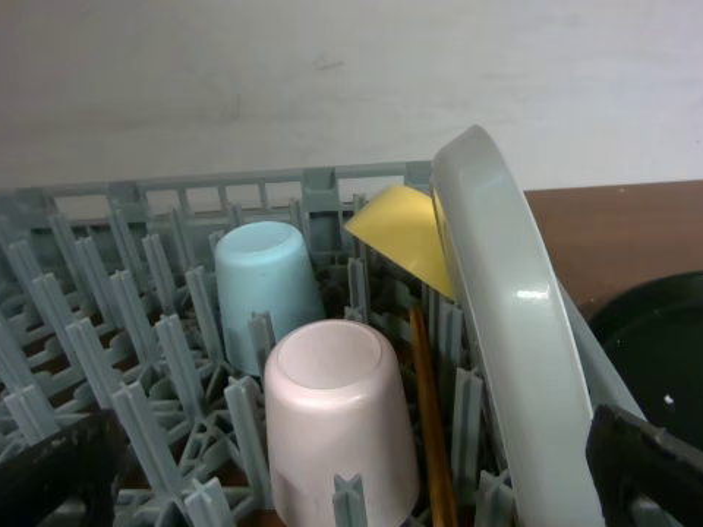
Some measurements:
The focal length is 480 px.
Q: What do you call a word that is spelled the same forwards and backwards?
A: It is called a palindrome.
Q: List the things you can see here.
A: A dish rack, a pink cup, a light blue cup, a yellow item, a thin wooden stick, a pale dish, a dark round item and two gripper fingers.
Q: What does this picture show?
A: A grey plastic dish rack holds two upside-down cups, a yellow item, a thin wooden stick and a large pale dish standing on its side, with dark gripper fingers at the bottom corners.
Q: Roughly how much farther back than the spot at (54,341) is the spot at (583,110)?
A: Around 19.1 cm, I think.
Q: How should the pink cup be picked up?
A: Grip it gently by its sides and lift it straight up, clear of the rack's prongs.
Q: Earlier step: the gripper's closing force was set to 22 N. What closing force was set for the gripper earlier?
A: 22 N.
Q: Tell me the distance from the viewpoint to the spot at (374,46).
A: About 53.5 cm.
Q: Is the point at (429,410) farther from the camera than the spot at (188,425), or is it the other way around?
A: The farther one is the spot at (188,425).
